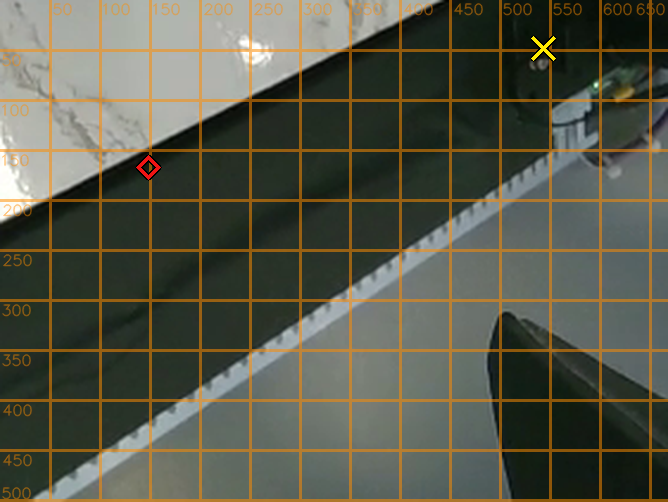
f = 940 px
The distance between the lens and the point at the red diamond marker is 386 millimetres.
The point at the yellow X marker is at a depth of 524 millimetres.
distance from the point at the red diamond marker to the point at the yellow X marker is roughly 249 millimetres
